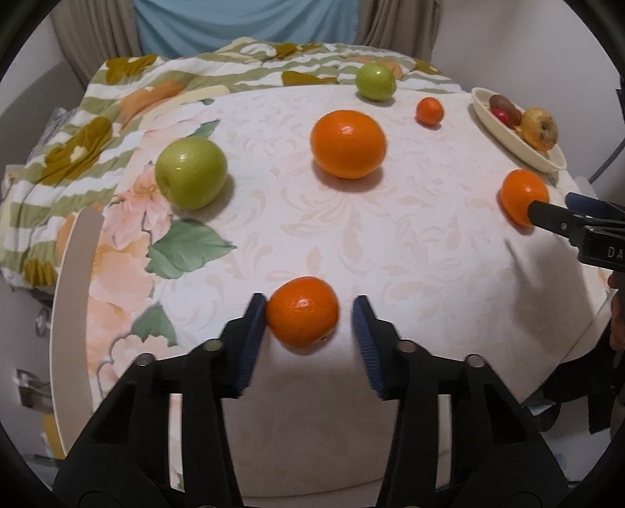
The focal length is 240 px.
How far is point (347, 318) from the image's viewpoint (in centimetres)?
13.3

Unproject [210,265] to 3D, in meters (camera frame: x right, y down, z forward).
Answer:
(-0.065, 0.017, 0.147)

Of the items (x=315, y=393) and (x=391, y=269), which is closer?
(x=315, y=393)

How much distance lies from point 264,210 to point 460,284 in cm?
15.0

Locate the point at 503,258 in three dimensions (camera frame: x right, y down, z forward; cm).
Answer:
(16.1, 1.6, 15.3)

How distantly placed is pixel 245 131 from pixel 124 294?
185 mm

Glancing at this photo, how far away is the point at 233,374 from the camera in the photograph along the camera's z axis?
0.068 meters

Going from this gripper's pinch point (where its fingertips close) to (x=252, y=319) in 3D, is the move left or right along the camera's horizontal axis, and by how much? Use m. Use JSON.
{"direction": "left", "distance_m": 0.025}

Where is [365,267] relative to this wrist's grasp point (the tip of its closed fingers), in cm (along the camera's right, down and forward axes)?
(3.5, -1.7, 1.8)

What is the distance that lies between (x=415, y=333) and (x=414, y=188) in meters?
0.118

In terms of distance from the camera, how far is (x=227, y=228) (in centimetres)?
16.2

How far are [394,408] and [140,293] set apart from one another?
0.580ft

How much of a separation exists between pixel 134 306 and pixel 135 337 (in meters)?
0.023

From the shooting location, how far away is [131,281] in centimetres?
13.7

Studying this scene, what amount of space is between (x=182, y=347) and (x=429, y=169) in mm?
243

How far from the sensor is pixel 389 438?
0.308ft

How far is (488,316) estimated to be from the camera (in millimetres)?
129

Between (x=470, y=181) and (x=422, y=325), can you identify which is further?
(x=470, y=181)

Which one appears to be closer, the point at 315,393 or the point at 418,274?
the point at 315,393

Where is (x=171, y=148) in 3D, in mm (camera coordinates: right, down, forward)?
(-96, -63, 138)

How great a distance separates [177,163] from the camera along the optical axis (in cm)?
13.4

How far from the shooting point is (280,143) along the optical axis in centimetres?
20.9

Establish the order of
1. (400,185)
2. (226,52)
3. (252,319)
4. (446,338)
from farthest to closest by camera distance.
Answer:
(226,52)
(400,185)
(446,338)
(252,319)

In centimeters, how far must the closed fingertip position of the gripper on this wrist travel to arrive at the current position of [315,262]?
2.9

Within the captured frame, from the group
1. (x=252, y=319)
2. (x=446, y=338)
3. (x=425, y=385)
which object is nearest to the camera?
(x=425, y=385)

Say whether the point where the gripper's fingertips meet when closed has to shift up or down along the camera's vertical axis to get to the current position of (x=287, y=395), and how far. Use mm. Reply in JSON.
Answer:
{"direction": "down", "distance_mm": 49}

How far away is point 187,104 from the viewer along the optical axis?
0.260 meters
